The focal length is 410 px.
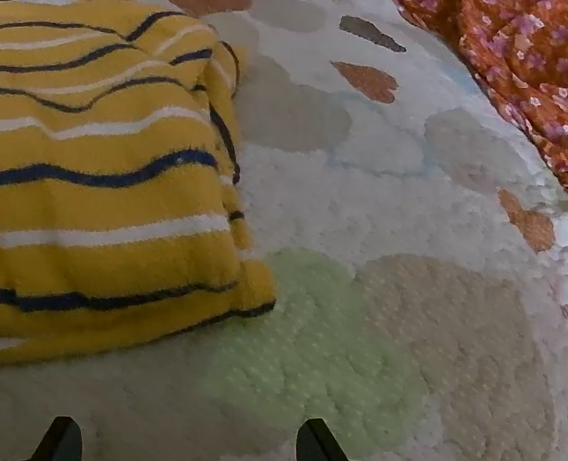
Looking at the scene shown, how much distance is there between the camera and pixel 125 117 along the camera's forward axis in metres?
0.127

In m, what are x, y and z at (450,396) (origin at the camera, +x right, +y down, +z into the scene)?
(0.077, 0.068, 0.159)

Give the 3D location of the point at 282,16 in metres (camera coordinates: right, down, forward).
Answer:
(0.010, -0.226, 0.384)

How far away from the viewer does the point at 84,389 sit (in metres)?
0.123

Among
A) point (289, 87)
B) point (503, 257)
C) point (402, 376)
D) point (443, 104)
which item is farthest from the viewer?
point (443, 104)

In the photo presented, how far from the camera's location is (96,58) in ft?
0.518

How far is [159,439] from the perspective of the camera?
0.120 m

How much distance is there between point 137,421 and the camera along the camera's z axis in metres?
0.121

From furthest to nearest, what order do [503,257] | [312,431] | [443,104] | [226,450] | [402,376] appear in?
[443,104] → [503,257] → [402,376] → [226,450] → [312,431]

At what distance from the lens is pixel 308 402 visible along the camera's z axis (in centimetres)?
14.4

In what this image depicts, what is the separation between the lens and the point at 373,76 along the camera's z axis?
340 mm

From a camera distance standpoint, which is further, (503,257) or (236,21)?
(236,21)

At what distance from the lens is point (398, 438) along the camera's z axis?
14.2 cm

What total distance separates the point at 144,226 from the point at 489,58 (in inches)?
18.27

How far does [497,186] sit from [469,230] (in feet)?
0.241

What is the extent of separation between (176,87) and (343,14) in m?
0.374

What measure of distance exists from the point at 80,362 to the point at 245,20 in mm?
346

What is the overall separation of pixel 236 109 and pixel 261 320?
0.521ft

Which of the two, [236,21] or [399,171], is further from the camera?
[236,21]

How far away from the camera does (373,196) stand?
236 millimetres

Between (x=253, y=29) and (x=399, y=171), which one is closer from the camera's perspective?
(x=399, y=171)

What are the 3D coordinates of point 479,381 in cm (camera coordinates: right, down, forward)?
(9.6, 6.4, 16.7)

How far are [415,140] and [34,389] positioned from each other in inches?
11.21
